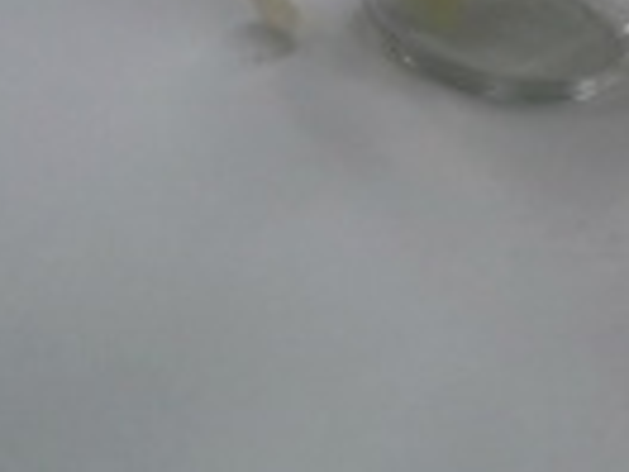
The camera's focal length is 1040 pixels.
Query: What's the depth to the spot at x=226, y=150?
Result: 9.6 inches, roughly.
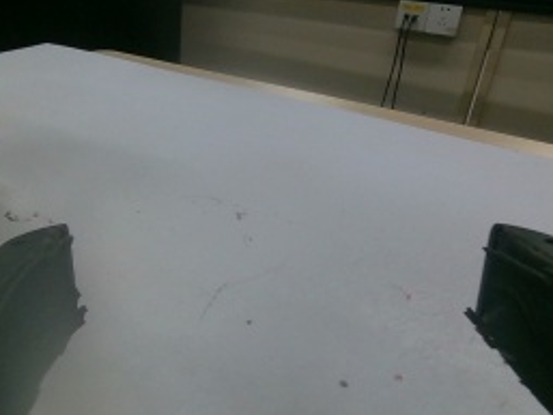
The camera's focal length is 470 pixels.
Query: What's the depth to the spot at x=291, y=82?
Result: 64.0 inches, roughly.
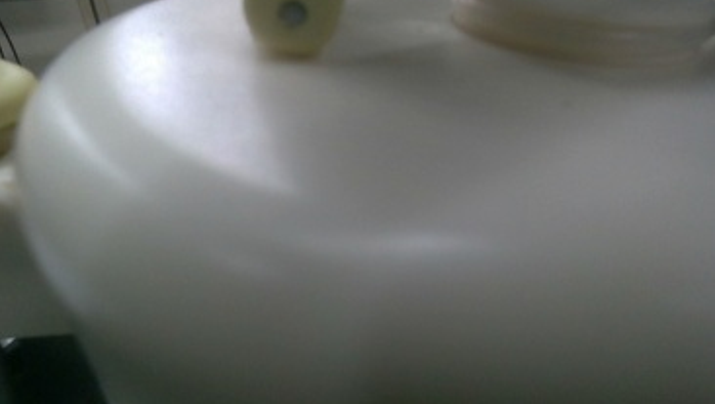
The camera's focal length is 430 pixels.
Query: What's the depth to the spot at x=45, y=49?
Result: 41.3 inches, roughly.
